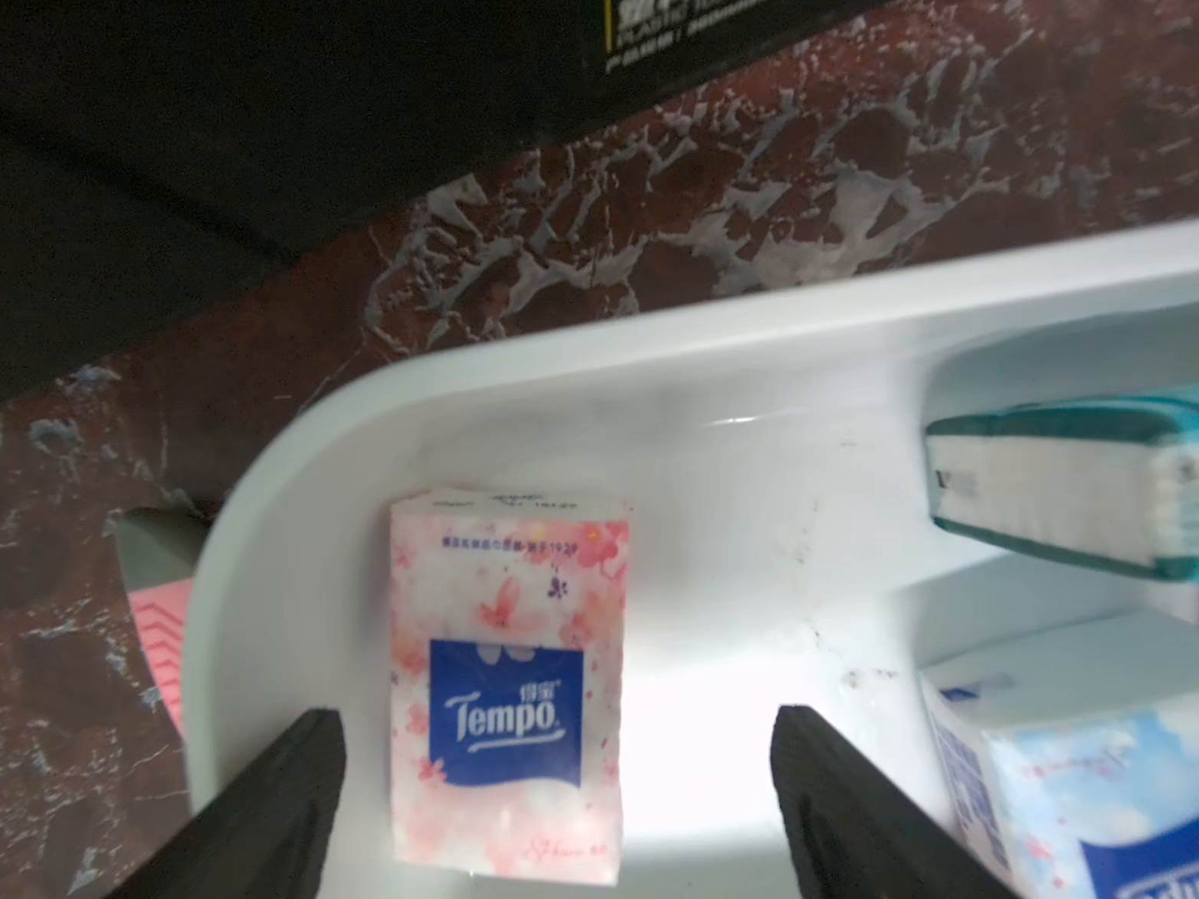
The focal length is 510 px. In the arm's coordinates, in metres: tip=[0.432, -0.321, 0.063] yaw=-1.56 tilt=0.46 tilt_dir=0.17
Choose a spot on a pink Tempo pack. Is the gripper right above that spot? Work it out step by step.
Pink Tempo pack: at (508, 695)
Where the gripper would land: (560, 698)
Offset right in the image ≈ -0.011 m
Offset up in the image ≈ 0.000 m
Image right, in the arm's axes = (cos(yaw), sin(yaw)) = (cos(-1.56), sin(-1.56)) = (0.011, -1.000)
Image up, in the arm's axes = (-sin(yaw), cos(yaw)) = (1.000, 0.011)
Move = offset right × image right + offset up × image up = -0.011 × (0.011, -1.000) + 0.000 × (1.000, 0.011) = (0.000, 0.011) m
New position = tip + move = (0.432, -0.321) + (0.000, 0.011) = (0.432, -0.310) m
Length of the move = √(0.000² + 0.011²) = 0.011 m
Lined up (within 0.02 m)? 0.011 < 0.02, so yes
